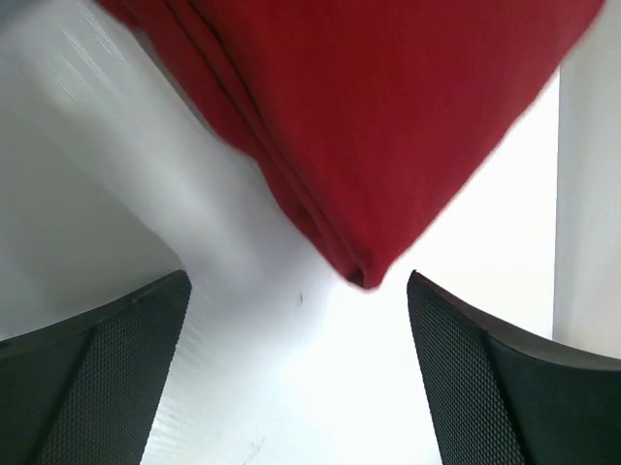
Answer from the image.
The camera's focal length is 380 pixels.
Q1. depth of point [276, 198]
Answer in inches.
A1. 6.3in

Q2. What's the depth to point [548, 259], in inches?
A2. 19.2in

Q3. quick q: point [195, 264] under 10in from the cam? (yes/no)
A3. yes

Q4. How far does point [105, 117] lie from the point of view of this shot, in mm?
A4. 115mm

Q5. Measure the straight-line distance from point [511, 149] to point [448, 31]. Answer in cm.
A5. 18.5cm

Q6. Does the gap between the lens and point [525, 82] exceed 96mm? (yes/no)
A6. yes

